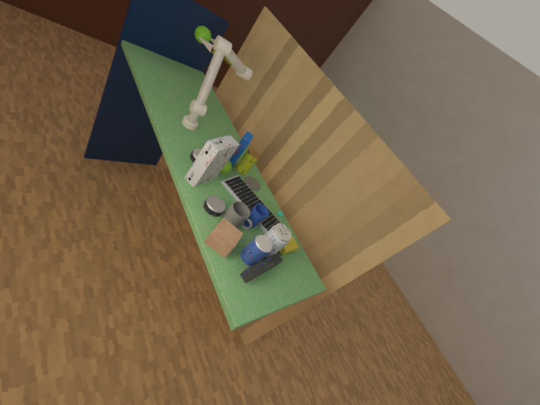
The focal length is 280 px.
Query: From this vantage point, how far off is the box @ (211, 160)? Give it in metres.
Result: about 1.02 m
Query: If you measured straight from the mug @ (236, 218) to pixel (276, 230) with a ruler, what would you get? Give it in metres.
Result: about 0.16 m
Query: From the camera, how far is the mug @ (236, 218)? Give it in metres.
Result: about 1.06 m
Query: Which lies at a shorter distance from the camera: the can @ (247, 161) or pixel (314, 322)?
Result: the can @ (247, 161)
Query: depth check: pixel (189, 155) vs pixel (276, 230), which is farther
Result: pixel (189, 155)
